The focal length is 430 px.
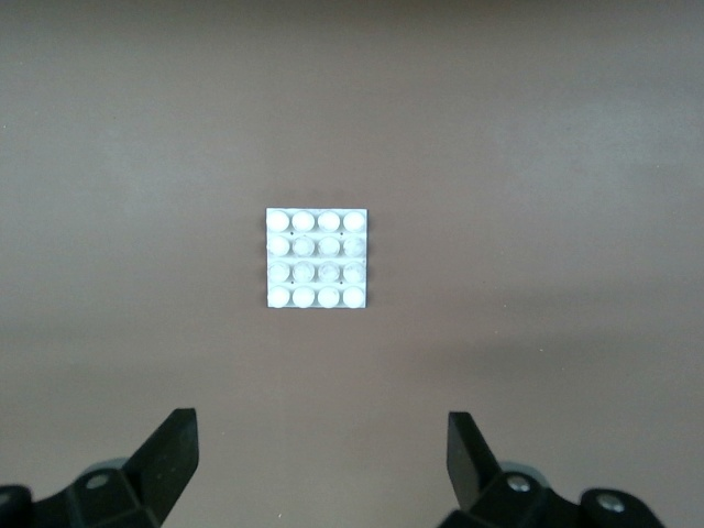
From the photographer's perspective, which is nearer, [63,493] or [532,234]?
[63,493]

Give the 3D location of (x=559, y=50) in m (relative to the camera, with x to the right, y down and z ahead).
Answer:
(0.255, -0.269, 0.526)

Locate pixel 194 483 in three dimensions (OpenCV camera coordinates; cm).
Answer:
(-22.4, 30.4, 58.9)

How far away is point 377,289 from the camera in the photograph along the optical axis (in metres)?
0.56

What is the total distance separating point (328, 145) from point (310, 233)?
113 millimetres

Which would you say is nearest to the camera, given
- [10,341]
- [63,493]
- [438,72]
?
[63,493]

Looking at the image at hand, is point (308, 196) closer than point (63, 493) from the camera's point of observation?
No

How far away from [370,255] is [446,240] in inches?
3.96

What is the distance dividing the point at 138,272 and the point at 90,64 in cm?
26.3

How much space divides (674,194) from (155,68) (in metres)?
0.68

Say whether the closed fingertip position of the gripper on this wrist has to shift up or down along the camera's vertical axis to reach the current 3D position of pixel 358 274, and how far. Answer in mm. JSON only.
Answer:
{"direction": "up", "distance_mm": 48}

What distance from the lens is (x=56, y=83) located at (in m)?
0.52

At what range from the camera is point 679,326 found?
57.0 centimetres

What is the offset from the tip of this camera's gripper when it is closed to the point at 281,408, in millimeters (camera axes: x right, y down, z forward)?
(-90, 135, 414)

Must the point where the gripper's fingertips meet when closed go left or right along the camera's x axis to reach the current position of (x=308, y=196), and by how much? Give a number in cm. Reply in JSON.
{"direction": "left", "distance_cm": 4.8}

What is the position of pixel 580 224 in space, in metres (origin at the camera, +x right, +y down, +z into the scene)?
(0.294, -0.053, 0.553)

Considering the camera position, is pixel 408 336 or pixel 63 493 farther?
pixel 408 336

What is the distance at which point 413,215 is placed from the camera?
54.9 cm

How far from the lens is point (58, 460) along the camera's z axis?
58.2 cm

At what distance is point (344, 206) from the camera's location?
546 mm

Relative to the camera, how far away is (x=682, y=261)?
56.0 centimetres

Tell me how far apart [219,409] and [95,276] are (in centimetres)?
24.0

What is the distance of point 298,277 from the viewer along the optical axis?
54.7cm

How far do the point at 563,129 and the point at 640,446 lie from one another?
1.477 ft

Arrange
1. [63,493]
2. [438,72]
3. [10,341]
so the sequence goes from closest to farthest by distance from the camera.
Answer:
[63,493], [438,72], [10,341]

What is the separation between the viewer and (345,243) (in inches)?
21.40

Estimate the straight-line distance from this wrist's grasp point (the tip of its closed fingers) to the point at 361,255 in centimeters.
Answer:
39.2
